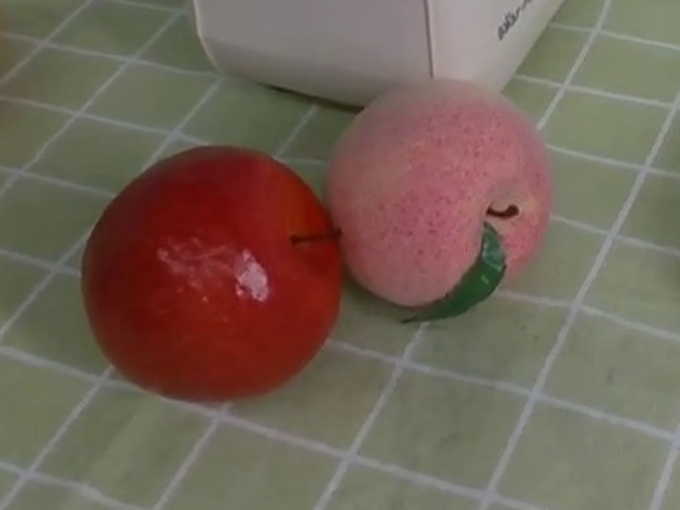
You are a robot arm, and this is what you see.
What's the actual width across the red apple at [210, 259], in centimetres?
8.2 cm

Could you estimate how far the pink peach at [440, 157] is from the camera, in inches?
18.3 in

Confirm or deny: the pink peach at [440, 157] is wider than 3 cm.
yes

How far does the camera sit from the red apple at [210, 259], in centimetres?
43.9 cm

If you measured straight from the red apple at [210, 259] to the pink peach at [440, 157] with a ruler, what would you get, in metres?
0.080 m

